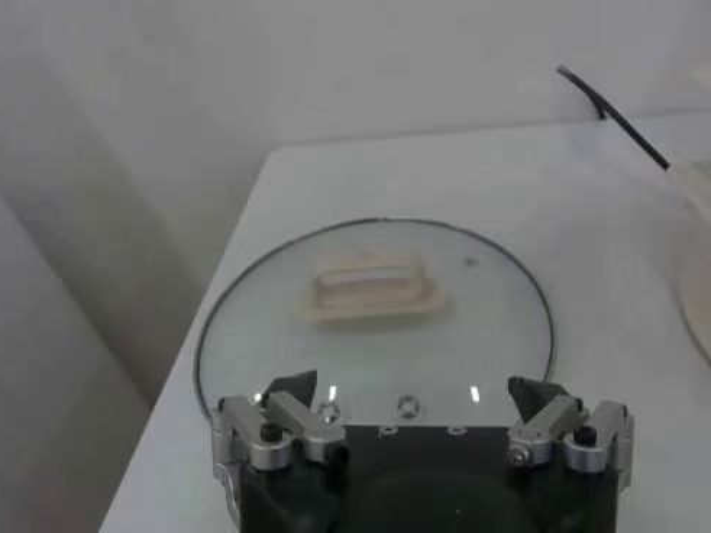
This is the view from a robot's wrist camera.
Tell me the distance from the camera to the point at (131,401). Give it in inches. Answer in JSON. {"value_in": 29.6}
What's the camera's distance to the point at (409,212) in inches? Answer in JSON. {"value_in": 19.3}
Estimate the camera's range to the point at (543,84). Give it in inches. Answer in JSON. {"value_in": 22.8}
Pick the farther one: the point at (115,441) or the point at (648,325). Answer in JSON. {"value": "point at (115,441)"}
